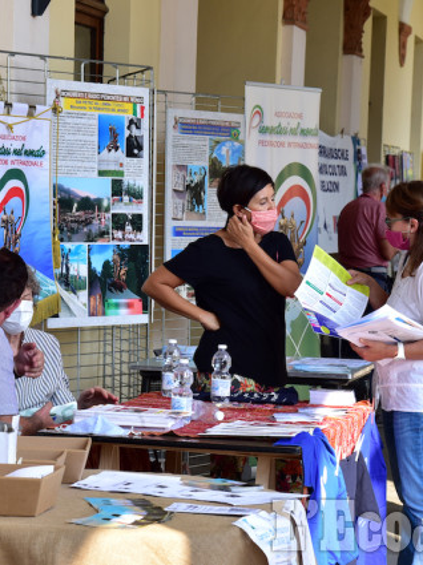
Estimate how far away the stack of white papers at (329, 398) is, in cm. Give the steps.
Endpoints: (309, 396), (356, 399)
True span: about 18.3 cm
Span in pixels = sqrt((356 - 309)^2 + (399 - 396)^2) = 47 px
Focal length: about 1100 px
Depth = focal length * true span / span in pixels = 1100 * 18.3 / 47 = 428.3 cm
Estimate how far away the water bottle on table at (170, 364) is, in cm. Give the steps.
Endpoints: (174, 339), (165, 396)
True span: about 23.0 cm
Span in pixels = sqrt((174 - 165)^2 + (396 - 339)^2) = 58 px
Depth = focal length * true span / span in pixels = 1100 * 23.0 / 58 = 436.2 cm
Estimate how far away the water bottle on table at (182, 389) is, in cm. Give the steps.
Endpoints: (183, 357), (181, 413)
True span: about 20.5 cm
Span in pixels = sqrt((183 - 181)^2 + (413 - 357)^2) = 56 px
Depth = focal length * true span / span in pixels = 1100 * 20.5 / 56 = 402.7 cm
